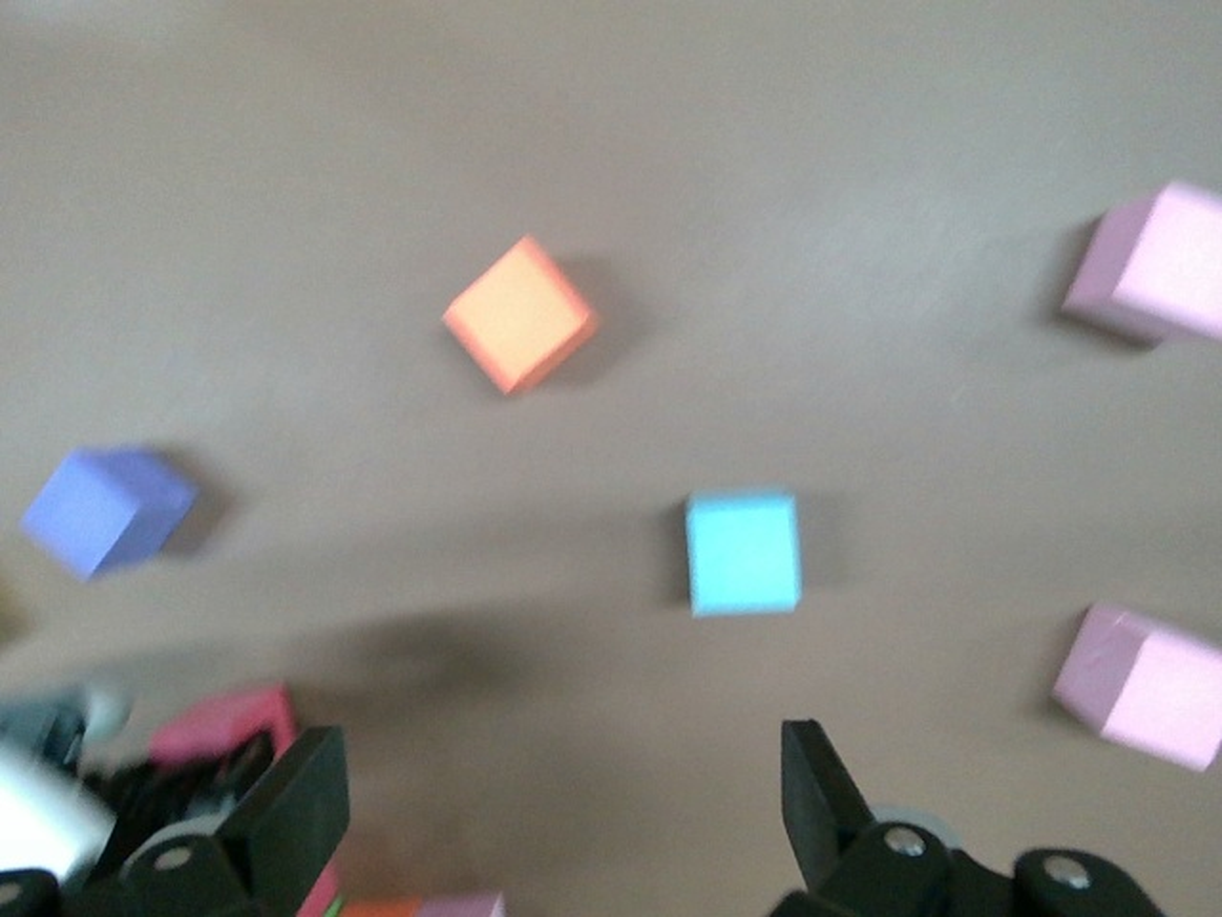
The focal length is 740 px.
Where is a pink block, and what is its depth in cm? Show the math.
Pixel: (1138, 679)
Edges: (1127, 744), (1170, 628)
Size in pixels = √((1170 - 1127)² + (744 - 628)²) = 124 px
Real size ≈ 6.9 cm
Distance from the camera = focal length · real size / size in pixels = 740 · 6.9 / 124 = 41.2 cm
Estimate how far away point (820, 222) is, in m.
0.456
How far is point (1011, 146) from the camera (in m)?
0.440
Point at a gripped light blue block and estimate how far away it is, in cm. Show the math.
Pixel: (745, 554)
Edges: (689, 555), (798, 549)
Size in pixels = √((798 - 689)² + (555 - 549)²) = 109 px
Real size ≈ 6.2 cm
Distance from the camera = focal length · real size / size in pixels = 740 · 6.2 / 109 = 42.1 cm
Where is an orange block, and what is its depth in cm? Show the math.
Pixel: (520, 319)
Edges: (475, 358), (566, 279)
Size in pixels = √((566 - 475)² + (358 - 279)²) = 121 px
Real size ≈ 7.0 cm
Distance from the camera = focal length · real size / size in pixels = 740 · 7.0 / 121 = 42.8 cm
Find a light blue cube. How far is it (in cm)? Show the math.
Pixel: (111, 505)
Edges: (63, 565), (152, 453)
Size in pixels = √((152 - 63)² + (565 - 453)²) = 143 px
Real size ≈ 9.0 cm
Distance from the camera = focal length · real size / size in pixels = 740 · 9.0 / 143 = 46.6 cm
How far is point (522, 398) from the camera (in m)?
0.488
